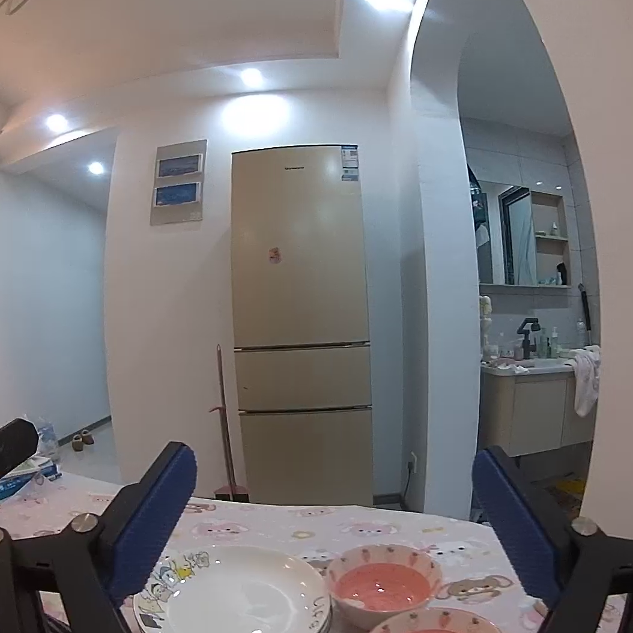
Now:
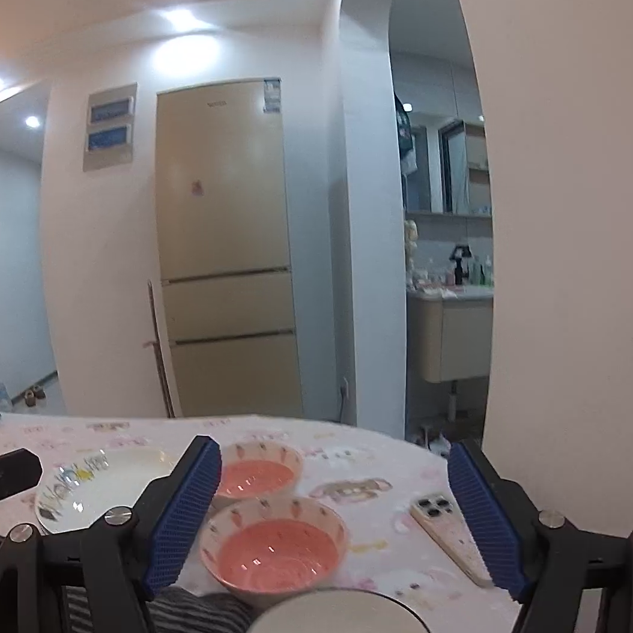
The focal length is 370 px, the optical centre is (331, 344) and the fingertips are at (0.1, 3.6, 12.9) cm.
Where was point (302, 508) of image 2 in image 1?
[452, 618]
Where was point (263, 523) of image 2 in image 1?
out of view
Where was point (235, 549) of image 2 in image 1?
out of view
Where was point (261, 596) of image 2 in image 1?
out of view
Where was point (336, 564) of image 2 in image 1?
out of view
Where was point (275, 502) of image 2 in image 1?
[424, 614]
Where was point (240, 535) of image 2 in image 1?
out of view
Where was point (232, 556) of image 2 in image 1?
out of view
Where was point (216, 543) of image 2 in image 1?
out of view
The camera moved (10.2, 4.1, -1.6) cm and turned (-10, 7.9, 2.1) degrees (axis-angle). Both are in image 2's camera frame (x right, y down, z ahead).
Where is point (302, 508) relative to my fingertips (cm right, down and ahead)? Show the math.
In image 1: (452, 618)
Lens distortion: too large to triangulate
Estimated depth ≈ 31.2 cm
Right of the camera ≈ -2.6 cm
Down from the camera ≈ 15.0 cm
From the fingertips = (right, down, depth) - fingertips = (-2.6, 15.0, 31.2) - (0.1, 3.6, 12.9) = (-2.7, 11.4, 18.3) cm
Would closing now pinch that exact spot? no
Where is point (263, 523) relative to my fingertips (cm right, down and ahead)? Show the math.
In image 1: out of view, so can't triangulate
Estimated depth ≈ 30.6 cm
Right of the camera ≈ -6.2 cm
Down from the camera ≈ 16.4 cm
From the fingertips = (right, down, depth) - fingertips = (-6.2, 16.4, 30.6) - (0.1, 3.6, 12.9) = (-6.3, 12.8, 17.7) cm
Would closing now pinch that exact spot? no
